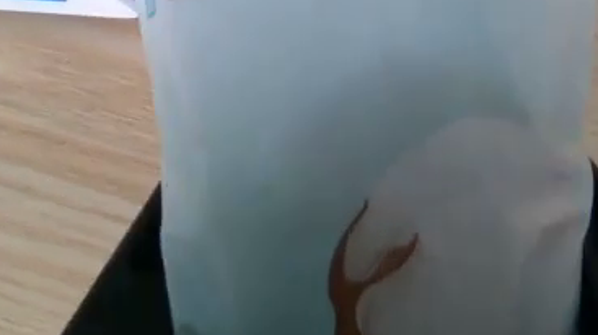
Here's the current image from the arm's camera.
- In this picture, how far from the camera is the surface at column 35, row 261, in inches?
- 6.2 inches.
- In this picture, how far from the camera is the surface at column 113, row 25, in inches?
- Maybe 5.8 inches.
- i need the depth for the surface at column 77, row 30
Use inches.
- Roughly 5.9 inches.
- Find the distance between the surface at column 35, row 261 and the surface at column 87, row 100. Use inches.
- Straight line: 1.9 inches.
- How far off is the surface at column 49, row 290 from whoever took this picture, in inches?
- Maybe 6.2 inches.
